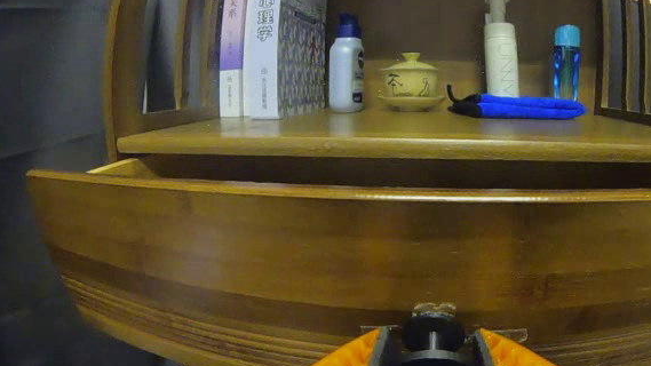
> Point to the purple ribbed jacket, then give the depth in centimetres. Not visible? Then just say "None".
None
> In this picture, how far from the camera is the pale lidded ceramic cup, in centimetres? Round it. Not visible? Then just say "None".
around 41 cm
> Can the camera see the blue cap right now? Write 1 for yes and 0 for no.
1
> How far off is the slim blue bottle from whoever took this picture, in centimetres? Round it. Not visible? Then just say "None".
around 38 cm
> Less than 80 cm from the camera: is that where the point at <190, 105> is? Write 1 for yes and 0 for no.
1
> What depth does the camera see the point at <143, 132> at, in centimetres? Round it.
around 31 cm
> Give the pixel coordinates of the wooden countertop. Not visible? Then just say "None".
<603, 150>
